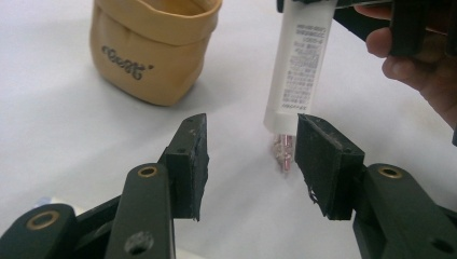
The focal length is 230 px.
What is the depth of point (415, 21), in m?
0.129
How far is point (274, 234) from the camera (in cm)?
15.1
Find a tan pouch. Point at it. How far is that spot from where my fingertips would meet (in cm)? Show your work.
Where the fingertips would meet: at (249, 133), depth ≈ 11.2 cm
Tan pouch: at (151, 33), depth ≈ 13.4 cm
Ahead = object depth − fingertip depth = 13.4 − 11.2 = 2.2 cm
Right of the fingertips ≈ -5.4 cm
Down from the fingertips ≈ -5.7 cm
Total distance = √(ahead² + right² + down²) = √(2.2² + (-5.4)² + (-5.7)²) = 8.2 cm
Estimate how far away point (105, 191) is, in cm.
13.5
